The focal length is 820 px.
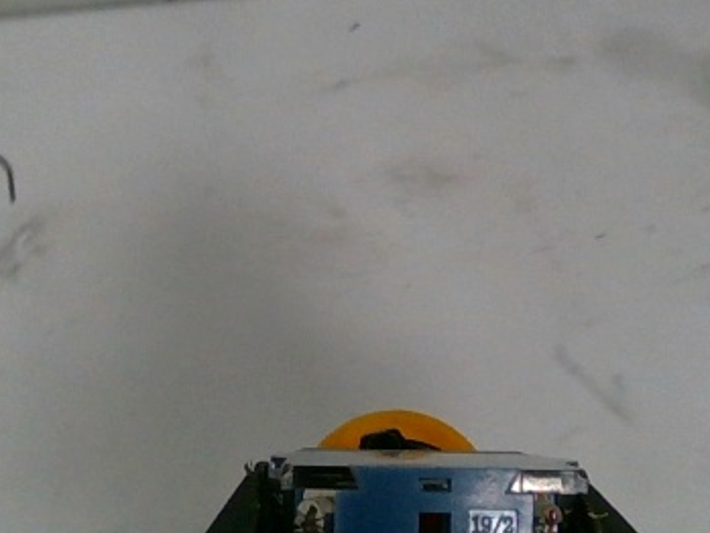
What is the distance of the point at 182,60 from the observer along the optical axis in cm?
38.6

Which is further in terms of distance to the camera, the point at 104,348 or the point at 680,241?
the point at 680,241

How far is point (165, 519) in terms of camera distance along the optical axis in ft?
0.91

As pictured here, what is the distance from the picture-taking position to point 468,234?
1.176ft

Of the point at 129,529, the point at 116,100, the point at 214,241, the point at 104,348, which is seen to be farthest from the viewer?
the point at 116,100

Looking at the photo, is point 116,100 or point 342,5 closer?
point 116,100

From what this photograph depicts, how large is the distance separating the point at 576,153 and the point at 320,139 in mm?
123

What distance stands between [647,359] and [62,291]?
0.24 metres

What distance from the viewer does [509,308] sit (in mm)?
343

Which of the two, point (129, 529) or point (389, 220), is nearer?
point (129, 529)

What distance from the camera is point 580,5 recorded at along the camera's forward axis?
44.3 cm

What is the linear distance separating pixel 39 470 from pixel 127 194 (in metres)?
0.12

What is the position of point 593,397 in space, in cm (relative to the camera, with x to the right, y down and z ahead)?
(9.6, 5.3, 32.6)

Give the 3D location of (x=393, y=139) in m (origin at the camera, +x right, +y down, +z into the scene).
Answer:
(0.018, -0.058, 0.379)

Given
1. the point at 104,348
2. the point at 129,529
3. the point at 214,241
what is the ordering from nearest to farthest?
the point at 129,529 < the point at 104,348 < the point at 214,241

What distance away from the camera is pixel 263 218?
1.140ft

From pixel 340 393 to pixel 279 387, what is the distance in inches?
0.93

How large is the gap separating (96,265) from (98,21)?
5.30 inches

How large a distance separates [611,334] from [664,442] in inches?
1.92

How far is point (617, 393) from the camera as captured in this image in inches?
12.96

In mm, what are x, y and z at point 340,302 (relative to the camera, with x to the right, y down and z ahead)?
(-6, 15, 332)

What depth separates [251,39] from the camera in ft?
1.30

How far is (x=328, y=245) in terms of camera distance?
0.34 m
